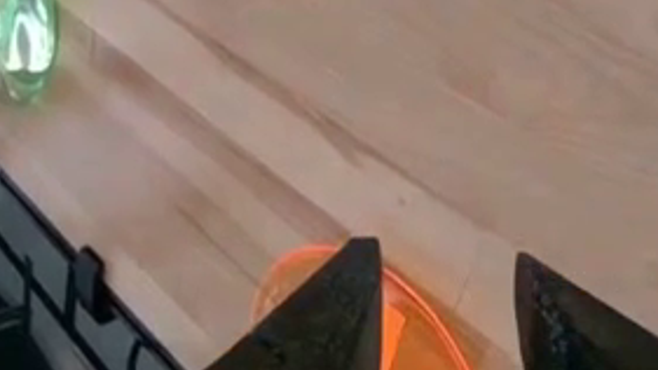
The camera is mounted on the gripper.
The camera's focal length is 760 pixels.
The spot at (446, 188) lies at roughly 0.32 m from the camera.
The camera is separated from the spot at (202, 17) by 0.41 m.
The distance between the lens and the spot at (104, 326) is 0.59 m.
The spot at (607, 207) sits 0.27 m from the camera.
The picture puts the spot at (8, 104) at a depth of 0.61 m.
